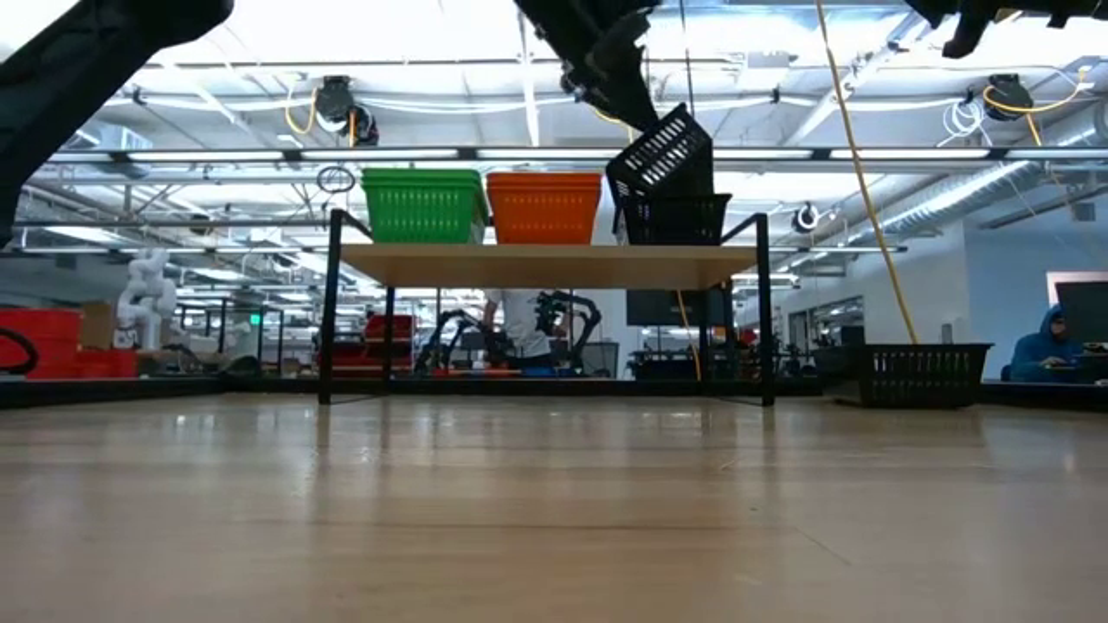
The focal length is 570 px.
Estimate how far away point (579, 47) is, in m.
0.526
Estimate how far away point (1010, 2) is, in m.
0.401
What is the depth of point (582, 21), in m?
0.518
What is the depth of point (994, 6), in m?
0.410
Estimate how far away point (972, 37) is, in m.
0.453
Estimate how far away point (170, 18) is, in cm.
43.2
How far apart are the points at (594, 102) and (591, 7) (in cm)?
9.1
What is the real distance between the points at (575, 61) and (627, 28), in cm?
7.8
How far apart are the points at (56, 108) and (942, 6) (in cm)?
65.8
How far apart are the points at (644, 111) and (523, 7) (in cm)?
14.8
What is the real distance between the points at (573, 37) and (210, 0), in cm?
30.1
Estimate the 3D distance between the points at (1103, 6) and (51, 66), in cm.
71.1
